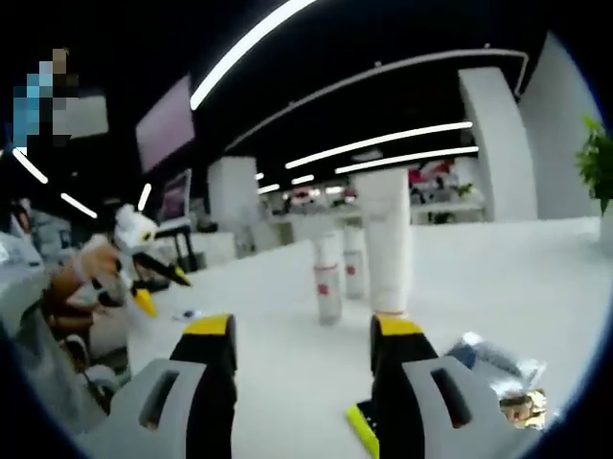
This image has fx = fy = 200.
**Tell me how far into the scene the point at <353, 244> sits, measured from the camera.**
0.321 m

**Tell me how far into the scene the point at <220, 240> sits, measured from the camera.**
2.178 m

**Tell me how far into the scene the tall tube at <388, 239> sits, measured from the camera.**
0.196 m

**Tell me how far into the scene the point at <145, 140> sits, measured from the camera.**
0.831 m

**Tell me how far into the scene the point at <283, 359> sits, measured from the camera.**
0.209 m

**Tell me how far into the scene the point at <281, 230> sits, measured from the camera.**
3.842 m

